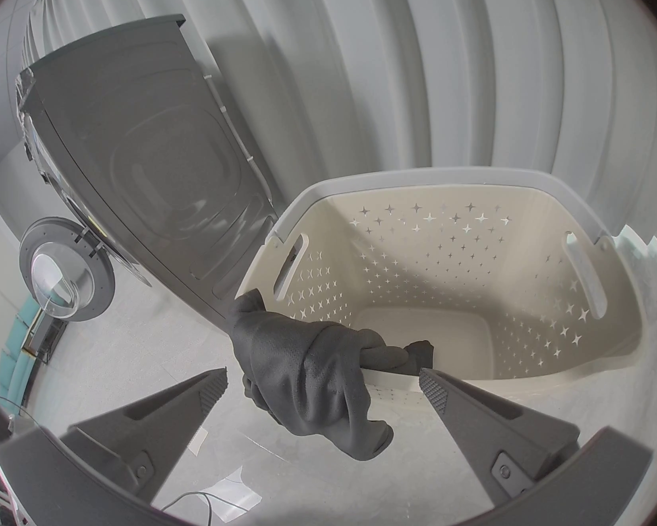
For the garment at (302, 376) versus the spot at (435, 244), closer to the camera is the garment at (302, 376).
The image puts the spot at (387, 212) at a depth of 0.31 m.
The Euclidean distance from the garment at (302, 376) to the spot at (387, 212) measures 0.27 m.
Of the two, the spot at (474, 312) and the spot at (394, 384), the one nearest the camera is the spot at (394, 384).
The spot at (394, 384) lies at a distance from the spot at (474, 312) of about 0.41 m.
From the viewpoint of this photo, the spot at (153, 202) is 0.31 m away.
